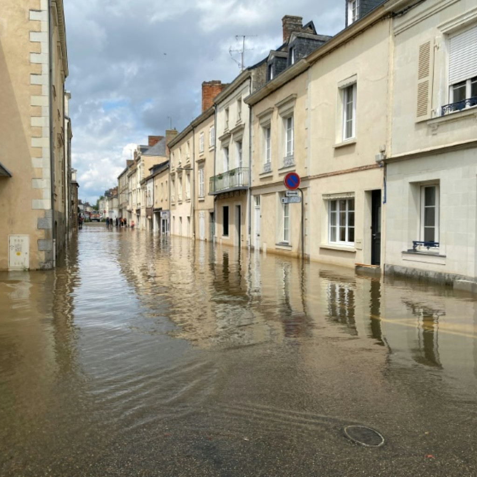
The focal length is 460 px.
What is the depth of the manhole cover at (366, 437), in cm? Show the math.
Edges: (342, 430), (384, 441)
Actual size ≈ 29.7 cm
Size in pixels = √((384 − 342)² + (441 − 430)²) = 43 px
Distance from the camera = focal length × actual size ÷ size in pixels = 460 × 29.7 ÷ 43 = 317.7 cm
